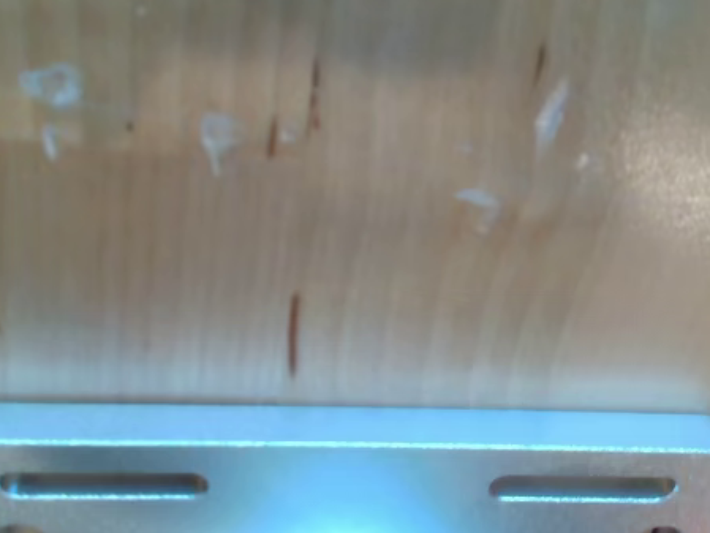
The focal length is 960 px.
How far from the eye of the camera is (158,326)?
13.4cm

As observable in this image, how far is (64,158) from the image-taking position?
0.386 ft

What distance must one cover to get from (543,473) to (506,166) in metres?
0.052

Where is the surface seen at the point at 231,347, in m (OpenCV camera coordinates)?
(-0.017, 0.011, 0.137)

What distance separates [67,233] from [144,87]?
0.023 m

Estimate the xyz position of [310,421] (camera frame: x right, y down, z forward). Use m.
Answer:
(-0.007, 0.023, 0.144)

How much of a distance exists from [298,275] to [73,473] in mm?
48

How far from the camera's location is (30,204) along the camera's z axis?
4.76 inches

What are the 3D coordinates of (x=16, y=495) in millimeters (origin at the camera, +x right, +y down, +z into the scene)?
(-50, 34, 145)

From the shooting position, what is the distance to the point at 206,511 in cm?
15.0

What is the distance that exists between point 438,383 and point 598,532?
4.1 cm

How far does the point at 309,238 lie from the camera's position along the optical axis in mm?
126

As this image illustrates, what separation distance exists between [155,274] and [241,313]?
0.042 feet

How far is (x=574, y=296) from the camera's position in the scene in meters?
0.135

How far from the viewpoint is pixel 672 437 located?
0.148m

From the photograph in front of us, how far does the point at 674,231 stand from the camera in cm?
13.0

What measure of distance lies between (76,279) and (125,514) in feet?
0.137

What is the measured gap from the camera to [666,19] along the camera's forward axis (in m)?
0.111
